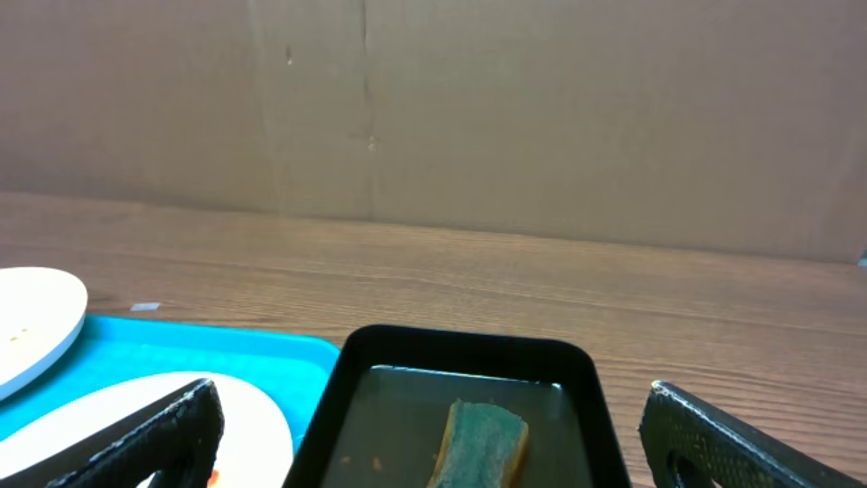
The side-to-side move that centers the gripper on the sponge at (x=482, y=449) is 3 centimetres right.
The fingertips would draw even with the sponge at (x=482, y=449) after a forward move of 12 centimetres.
